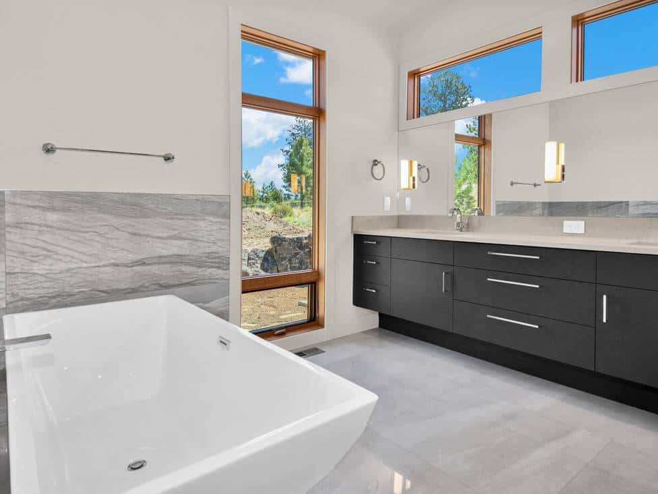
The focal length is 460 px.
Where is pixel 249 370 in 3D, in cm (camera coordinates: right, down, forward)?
(-30, 47, 175)

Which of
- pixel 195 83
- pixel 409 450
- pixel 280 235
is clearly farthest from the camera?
pixel 280 235

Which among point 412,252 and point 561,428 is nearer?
point 561,428

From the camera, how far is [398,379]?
2.86 m

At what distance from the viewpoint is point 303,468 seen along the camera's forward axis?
110 cm

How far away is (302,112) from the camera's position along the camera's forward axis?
352cm

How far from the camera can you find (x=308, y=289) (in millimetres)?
3723

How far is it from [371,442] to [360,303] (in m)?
1.83

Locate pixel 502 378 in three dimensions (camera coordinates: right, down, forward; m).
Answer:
(1.09, 0.83, 2.85)

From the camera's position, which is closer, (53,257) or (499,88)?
(53,257)

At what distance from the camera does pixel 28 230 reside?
7.82 feet

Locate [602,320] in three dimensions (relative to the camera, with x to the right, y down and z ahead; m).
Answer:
(1.42, 0.38, 2.35)

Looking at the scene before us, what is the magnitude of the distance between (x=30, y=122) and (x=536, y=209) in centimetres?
309

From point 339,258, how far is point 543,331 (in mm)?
1676

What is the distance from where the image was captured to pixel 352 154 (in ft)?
12.4

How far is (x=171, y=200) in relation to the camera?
2.82 m

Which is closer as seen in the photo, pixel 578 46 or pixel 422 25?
pixel 578 46

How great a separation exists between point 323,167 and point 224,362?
205 centimetres

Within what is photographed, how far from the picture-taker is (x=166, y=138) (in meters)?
2.80

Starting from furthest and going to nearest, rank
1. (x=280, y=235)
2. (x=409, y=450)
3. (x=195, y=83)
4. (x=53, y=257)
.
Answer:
(x=280, y=235), (x=195, y=83), (x=53, y=257), (x=409, y=450)

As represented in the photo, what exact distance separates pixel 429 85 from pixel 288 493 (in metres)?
3.59

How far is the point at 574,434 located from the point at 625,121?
1814 mm

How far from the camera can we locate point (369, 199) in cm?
393
